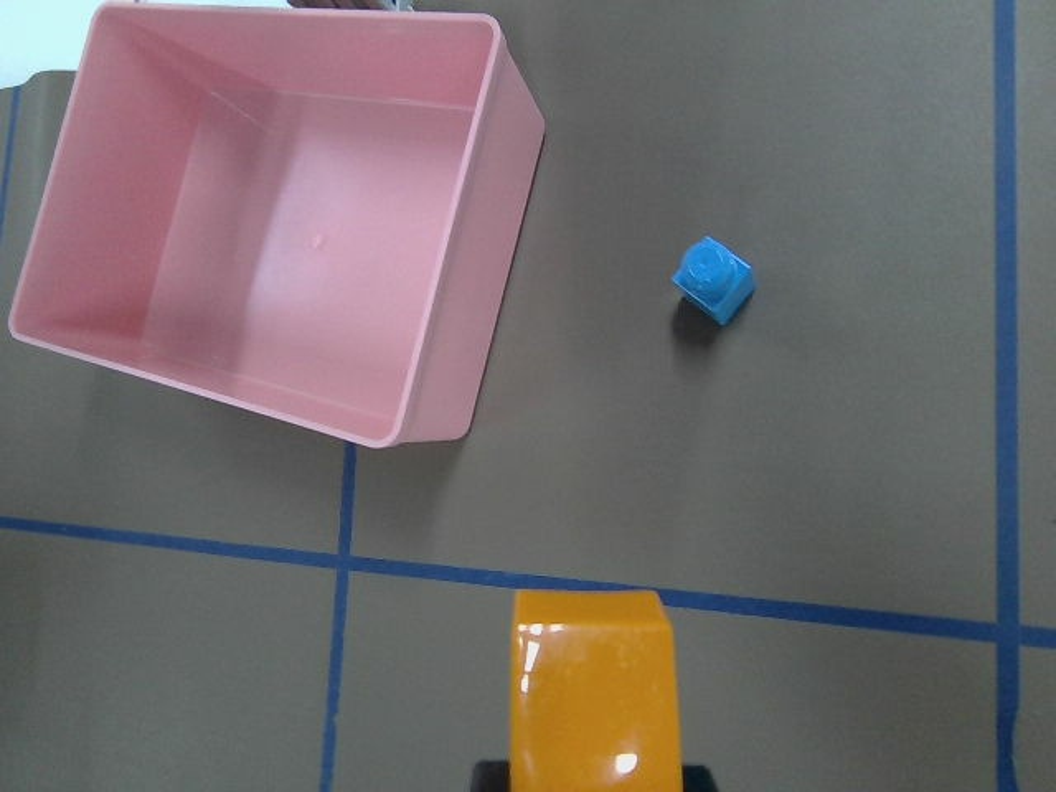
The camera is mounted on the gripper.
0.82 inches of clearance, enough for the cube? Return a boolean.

false

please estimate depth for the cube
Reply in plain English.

The depth is 15.7 inches.

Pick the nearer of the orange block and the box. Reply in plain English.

Going with the orange block.

